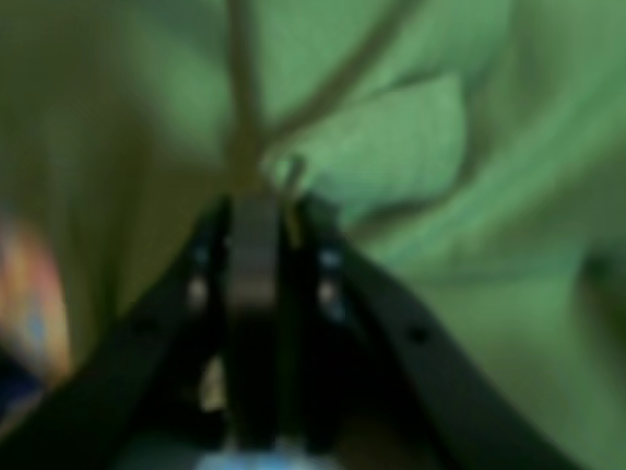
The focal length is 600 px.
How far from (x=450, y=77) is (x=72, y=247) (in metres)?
0.097

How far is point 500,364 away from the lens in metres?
0.141

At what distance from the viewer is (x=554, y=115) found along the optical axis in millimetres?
140

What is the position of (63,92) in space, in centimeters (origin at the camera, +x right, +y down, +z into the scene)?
(-6.1, -3.5, 14.6)

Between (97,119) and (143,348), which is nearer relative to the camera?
(143,348)

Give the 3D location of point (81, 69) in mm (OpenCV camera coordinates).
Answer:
(-57, -40, 146)

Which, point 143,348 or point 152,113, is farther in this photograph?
point 152,113

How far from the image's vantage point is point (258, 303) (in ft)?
0.304

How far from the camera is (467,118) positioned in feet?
0.470

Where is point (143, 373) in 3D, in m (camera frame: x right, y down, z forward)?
(-0.021, 0.017, 0.073)

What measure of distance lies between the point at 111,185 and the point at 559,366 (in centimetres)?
11.5

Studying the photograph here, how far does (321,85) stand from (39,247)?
0.090 meters

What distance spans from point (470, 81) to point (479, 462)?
10.4 cm

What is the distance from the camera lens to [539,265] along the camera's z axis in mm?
142

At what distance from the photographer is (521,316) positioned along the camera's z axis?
0.470 feet

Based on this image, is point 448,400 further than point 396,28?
No

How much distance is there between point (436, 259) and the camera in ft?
0.459

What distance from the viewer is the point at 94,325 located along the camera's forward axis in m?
0.141

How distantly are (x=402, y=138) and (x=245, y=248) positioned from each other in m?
0.054

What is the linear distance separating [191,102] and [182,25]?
1.8cm

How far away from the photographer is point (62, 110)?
0.478 ft
